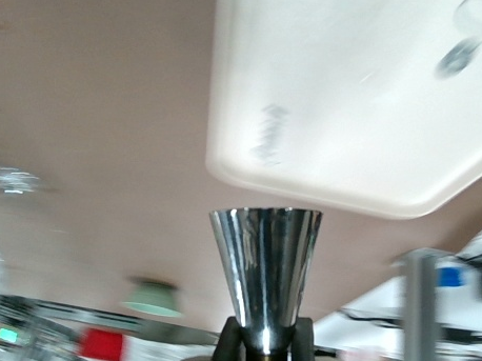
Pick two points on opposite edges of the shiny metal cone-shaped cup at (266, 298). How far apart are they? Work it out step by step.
Actual span ≈ 4.9 cm
Edges: (266, 208), (266, 354)
Apparent span = 354 − 208 = 146 px
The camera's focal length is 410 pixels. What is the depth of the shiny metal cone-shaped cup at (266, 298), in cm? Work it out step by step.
Distance = focal length × actual span / apparent span = 410 × 4.9 / 146 = 13.8 cm
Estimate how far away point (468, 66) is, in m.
0.250
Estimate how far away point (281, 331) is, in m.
0.136
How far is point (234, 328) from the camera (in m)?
0.149
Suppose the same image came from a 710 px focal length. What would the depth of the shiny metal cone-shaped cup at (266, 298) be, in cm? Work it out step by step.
Distance = focal length × actual span / apparent span = 710 × 4.9 / 146 = 23.8 cm
